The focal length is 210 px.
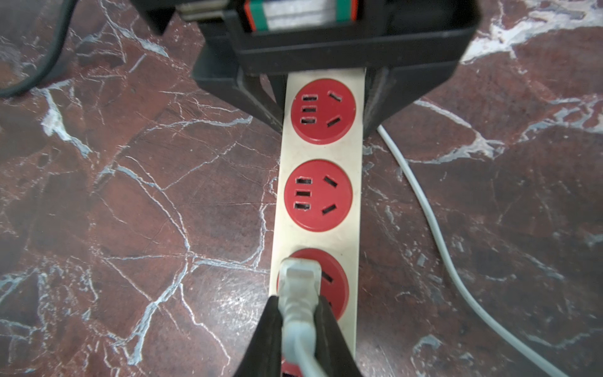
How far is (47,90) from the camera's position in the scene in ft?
0.66

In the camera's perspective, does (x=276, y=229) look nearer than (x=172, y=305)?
Yes

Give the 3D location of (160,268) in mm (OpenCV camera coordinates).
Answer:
(-102, 57, 157)

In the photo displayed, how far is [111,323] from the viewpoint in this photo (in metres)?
0.16

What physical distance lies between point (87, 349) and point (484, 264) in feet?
0.92

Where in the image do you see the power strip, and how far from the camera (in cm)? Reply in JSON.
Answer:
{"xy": [321, 151], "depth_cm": 11.9}

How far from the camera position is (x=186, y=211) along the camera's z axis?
6.34 inches

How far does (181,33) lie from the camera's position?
7.31 inches

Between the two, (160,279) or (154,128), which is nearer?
(160,279)

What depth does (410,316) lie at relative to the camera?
5.04 inches

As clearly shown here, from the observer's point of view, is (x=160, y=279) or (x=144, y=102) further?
(x=144, y=102)

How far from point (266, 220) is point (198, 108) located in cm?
10.3

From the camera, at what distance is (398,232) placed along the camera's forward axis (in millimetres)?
136

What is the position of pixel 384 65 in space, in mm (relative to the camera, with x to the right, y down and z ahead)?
(27, -35, 66)

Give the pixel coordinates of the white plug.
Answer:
[298,280]

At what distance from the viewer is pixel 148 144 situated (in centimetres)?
17.5

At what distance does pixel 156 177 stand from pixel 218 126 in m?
0.06

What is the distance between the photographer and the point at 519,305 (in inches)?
4.74

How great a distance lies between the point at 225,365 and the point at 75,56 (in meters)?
0.29
